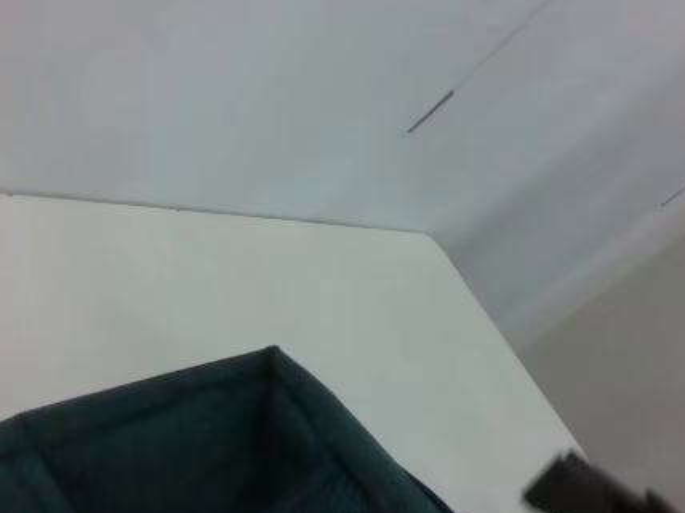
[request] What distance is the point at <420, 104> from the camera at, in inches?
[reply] 26 inches
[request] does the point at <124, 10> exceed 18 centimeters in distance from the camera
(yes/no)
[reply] yes
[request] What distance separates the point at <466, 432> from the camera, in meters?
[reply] 0.71 meters
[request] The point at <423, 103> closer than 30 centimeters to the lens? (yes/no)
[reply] no
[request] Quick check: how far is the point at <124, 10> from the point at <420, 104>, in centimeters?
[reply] 27 centimeters
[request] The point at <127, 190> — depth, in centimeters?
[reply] 55 centimeters
